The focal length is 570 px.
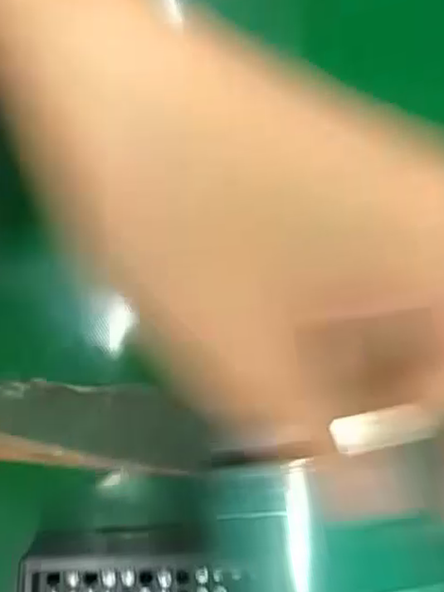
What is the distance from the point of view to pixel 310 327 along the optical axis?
0.11 metres

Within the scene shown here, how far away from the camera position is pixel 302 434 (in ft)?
0.42

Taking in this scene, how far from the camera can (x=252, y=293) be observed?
10.4 cm

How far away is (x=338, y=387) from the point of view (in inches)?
4.67

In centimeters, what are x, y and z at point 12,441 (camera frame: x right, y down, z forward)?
(-7.9, 5.1, 21.9)

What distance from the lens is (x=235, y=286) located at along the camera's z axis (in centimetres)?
10.4

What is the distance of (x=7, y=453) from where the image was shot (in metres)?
0.22

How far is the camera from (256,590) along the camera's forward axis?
21.1cm

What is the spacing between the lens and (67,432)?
0.22 m

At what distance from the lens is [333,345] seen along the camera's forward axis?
0.11 m

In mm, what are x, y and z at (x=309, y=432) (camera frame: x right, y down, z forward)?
(17, 26, 128)

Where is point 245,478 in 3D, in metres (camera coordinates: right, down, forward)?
(0.004, 0.038, 0.138)
